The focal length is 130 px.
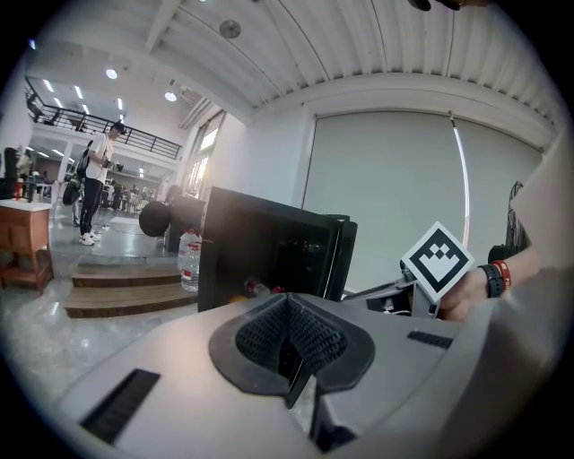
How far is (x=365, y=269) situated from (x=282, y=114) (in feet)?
8.036

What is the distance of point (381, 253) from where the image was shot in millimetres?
1209

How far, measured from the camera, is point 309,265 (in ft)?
1.554

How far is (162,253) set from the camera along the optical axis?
5.170 feet

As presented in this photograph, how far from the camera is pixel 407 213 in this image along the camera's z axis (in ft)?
3.580

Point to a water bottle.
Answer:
(188, 260)

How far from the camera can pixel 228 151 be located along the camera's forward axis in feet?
8.040

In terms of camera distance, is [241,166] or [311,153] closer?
[311,153]

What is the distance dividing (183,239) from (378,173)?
238.7cm

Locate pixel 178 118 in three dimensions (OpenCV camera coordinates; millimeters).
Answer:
(-5157, -5146, 4330)

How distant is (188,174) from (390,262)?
6.376 meters

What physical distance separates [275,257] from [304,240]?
25.1cm

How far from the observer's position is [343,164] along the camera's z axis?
147.5 centimetres

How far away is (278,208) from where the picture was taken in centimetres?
33.3

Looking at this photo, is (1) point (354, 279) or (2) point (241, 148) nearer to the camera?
(1) point (354, 279)

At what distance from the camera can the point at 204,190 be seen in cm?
288.2

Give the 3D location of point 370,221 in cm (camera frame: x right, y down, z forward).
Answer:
(87.6, -5.4, 128.9)

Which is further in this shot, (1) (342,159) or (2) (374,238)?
(1) (342,159)
